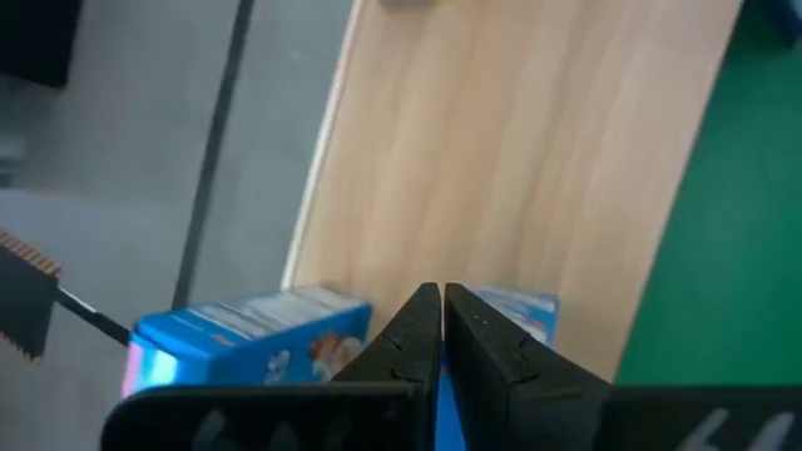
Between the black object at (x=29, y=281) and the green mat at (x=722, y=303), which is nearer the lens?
The green mat, I think.
